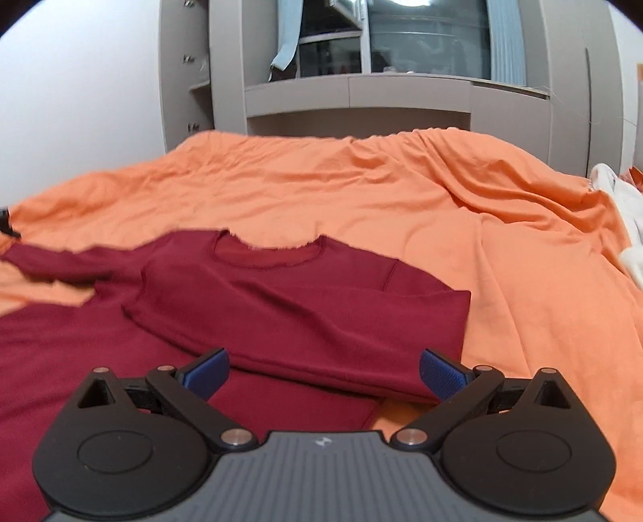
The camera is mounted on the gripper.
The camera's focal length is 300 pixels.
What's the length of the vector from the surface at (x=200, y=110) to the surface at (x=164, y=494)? 98.5 inches.
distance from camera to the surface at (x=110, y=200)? 29.7 inches.
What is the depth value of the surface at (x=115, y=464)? 1.5 inches.
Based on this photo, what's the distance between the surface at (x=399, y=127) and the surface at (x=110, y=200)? 60.3 inches.
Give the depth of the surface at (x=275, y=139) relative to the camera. 42.8 inches.
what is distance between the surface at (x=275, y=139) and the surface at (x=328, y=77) 28.3 inches.
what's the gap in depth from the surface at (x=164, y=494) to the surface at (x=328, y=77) 54.5 inches.
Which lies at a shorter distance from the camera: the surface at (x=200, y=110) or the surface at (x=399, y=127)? The surface at (x=399, y=127).
